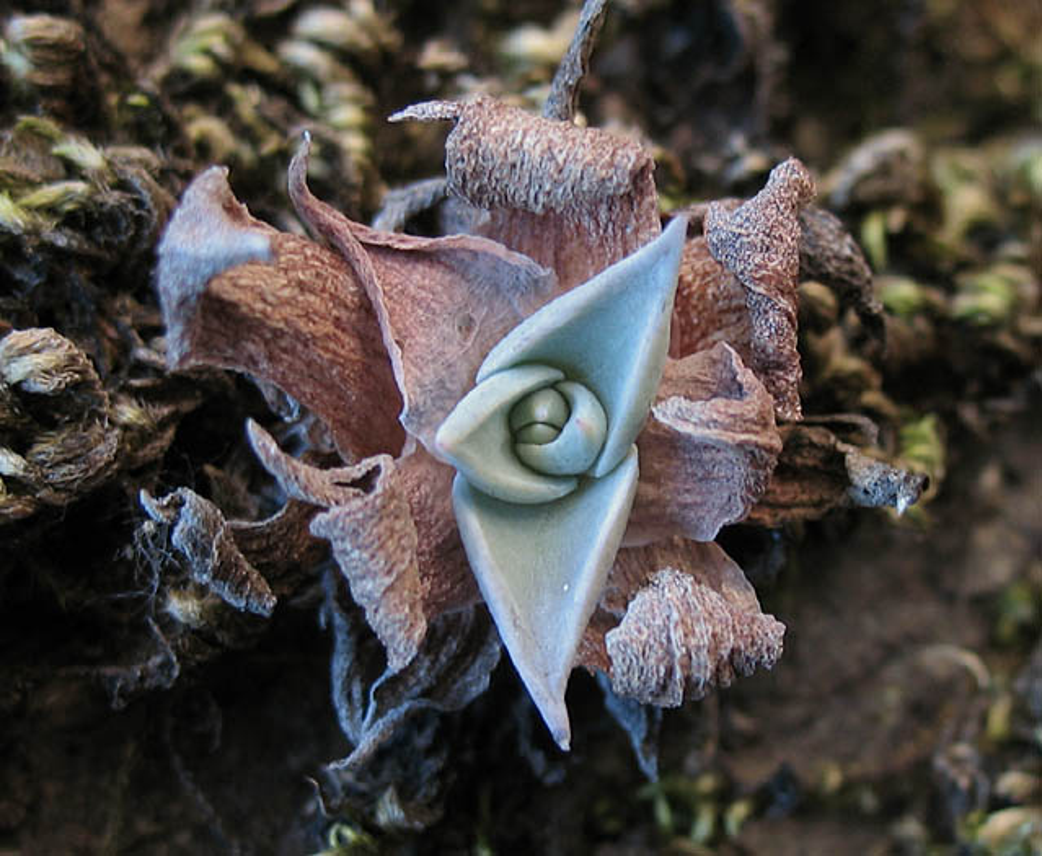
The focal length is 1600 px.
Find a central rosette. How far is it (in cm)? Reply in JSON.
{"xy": [558, 458], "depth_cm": 8.4}
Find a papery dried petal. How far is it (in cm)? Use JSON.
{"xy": [431, 300], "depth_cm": 8.8}
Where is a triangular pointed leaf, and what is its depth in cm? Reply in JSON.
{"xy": [547, 574], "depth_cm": 8.4}
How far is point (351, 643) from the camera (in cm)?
9.2
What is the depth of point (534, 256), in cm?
8.9
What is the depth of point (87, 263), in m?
0.094
